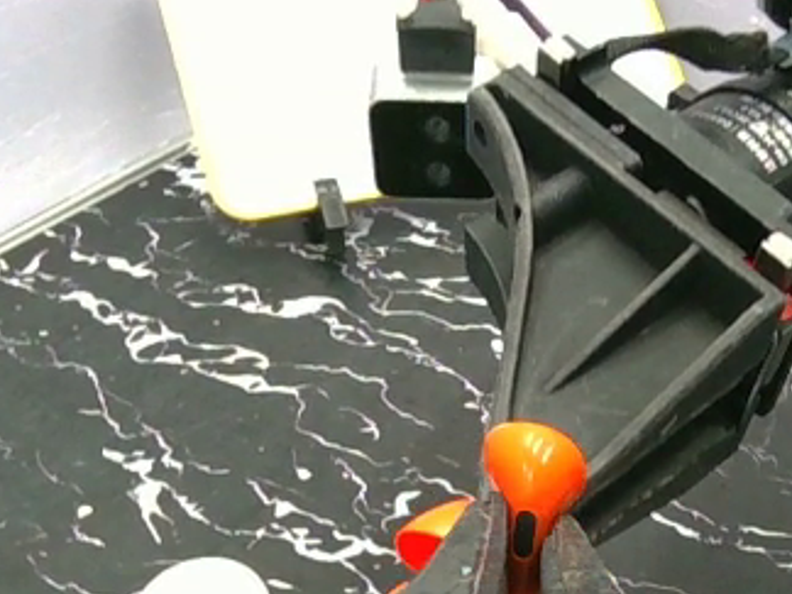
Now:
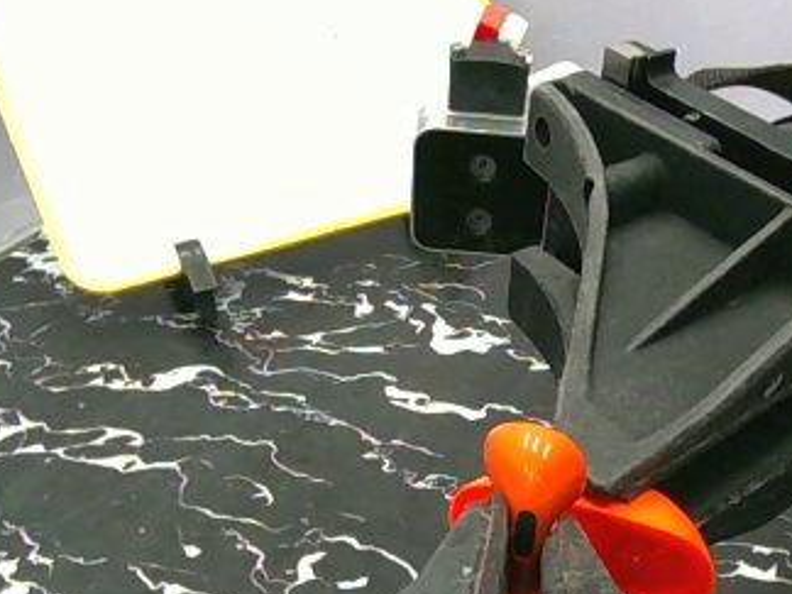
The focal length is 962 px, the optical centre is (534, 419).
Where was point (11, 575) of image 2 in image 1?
[146, 474]
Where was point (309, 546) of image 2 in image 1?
[407, 484]
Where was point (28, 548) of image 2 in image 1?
[162, 451]
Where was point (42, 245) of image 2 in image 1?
[191, 160]
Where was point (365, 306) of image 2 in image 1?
hidden
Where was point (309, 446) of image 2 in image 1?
[416, 388]
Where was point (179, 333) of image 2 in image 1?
[309, 263]
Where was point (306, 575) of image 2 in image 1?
[402, 510]
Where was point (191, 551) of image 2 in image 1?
[303, 473]
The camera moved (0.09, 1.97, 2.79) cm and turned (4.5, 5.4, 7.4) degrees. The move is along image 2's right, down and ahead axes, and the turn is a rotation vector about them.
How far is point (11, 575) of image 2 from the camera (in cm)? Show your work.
In image 1: (146, 474)
Lens distortion: small
Corrected for the turn = (146, 474) rotated by (-4.5, -5.4, -7.4) degrees = (48, 613)
Shift in y = 613 - 575 = 38 px
Pixels from centre = 613 - 419 = 194 px
Depth = (focal length × move down - pixels from centre × move ahead) / shift = (962 × 1.97 - 194 × 2.79) / 38 = (1895.14 - 541.26) / 38 = 1353.88 / 38 = 35.6 cm
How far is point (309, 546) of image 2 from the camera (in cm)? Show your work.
In image 1: (407, 484)
Lens distortion: small
Corrected for the turn = (407, 484) rotated by (-4.5, -5.4, -7.4) degrees = (327, 584)
Shift in y = 584 - 546 = 38 px
Pixels from centre = 584 - 419 = 165 px
Depth = (focal length × move down - pixels from centre × move ahead) / shift = (962 × 1.97 - 165 × 2.79) / 38 = (1895.14 - 460.35) / 38 = 1434.79 / 38 = 37.8 cm
